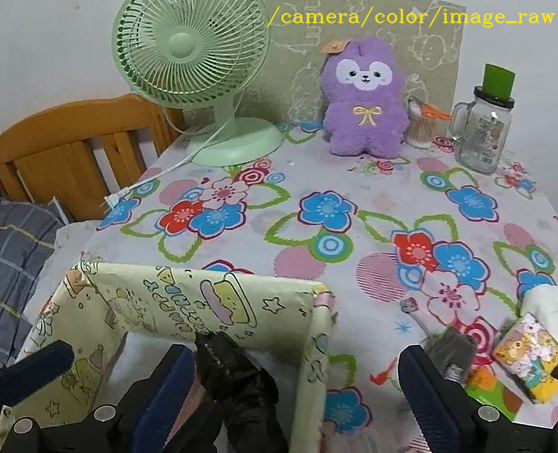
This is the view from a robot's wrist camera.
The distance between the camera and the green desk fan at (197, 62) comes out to 352 millimetres.
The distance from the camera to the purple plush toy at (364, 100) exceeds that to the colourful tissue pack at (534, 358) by 270 millimetres.
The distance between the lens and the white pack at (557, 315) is 205 millimetres.
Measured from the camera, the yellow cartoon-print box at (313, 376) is 134 millimetres away.
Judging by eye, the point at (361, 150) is 485 millimetres from the camera.
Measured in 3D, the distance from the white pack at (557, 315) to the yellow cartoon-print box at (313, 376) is 265 millimetres.
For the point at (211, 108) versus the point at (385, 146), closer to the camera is the point at (385, 146).
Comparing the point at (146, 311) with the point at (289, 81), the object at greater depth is the point at (289, 81).
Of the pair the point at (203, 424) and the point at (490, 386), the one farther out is the point at (490, 386).
